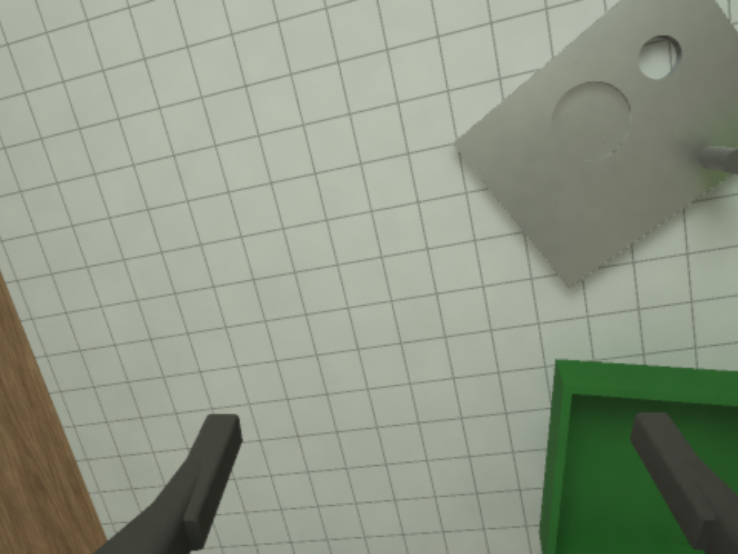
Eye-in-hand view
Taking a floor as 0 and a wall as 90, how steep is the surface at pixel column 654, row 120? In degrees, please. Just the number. 0
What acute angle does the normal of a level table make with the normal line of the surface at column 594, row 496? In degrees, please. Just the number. 0
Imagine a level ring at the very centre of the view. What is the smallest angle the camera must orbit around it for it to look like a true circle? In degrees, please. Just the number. 19
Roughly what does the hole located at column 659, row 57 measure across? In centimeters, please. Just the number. 2.6
